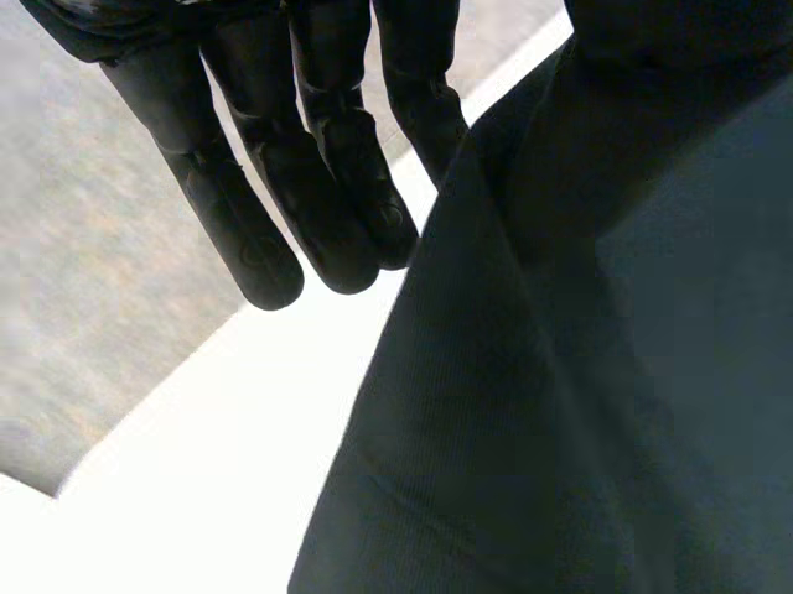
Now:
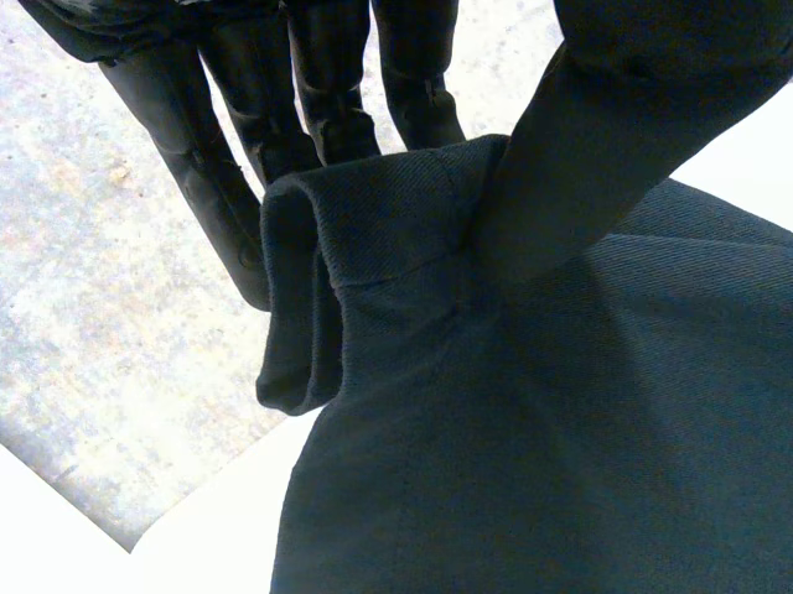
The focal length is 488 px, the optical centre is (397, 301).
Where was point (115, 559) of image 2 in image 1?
[37, 507]
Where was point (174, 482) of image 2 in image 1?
[94, 416]
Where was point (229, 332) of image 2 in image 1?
[129, 238]
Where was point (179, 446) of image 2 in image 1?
[92, 376]
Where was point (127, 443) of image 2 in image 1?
[25, 380]
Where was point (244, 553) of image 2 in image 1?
[177, 481]
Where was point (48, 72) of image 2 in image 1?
out of view
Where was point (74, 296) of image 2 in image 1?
out of view
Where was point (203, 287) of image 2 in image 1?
[84, 185]
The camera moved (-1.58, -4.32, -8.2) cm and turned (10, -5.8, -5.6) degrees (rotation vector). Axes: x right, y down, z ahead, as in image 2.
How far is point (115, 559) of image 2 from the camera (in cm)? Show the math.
Match in image 1: (37, 507)
Lens distortion: small
Without the rotation = (37, 507) rotated by (-10, 5.8, 5.6) degrees = (60, 561)
Disparity in x = 60 − 115 = -55 px
Pixels from centre = 60 − 397 = -337 px
Depth = (focal length × move right − pixels from centre × move ahead) / disparity = (488 × (-1.58) − (-337) × (-8.2)) / (-55) = (-771.04 − 2763.4) / (-55) = -3534.44 / (-55) = 64.3 cm
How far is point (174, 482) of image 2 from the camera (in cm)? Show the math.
Match in image 1: (94, 416)
Lens distortion: small
Without the rotation = (94, 416) rotated by (-10, 5.8, 5.6) degrees = (132, 473)
Disparity in x = 132 − 174 = -42 px
Pixels from centre = 132 − 397 = -265 px
Depth = (focal length × move right − pixels from centre × move ahead) / disparity = (488 × (-1.58) − (-265) × (-8.2)) / (-42) = (-771.04 − 2173) / (-42) = -2944.04 / (-42) = 70.1 cm
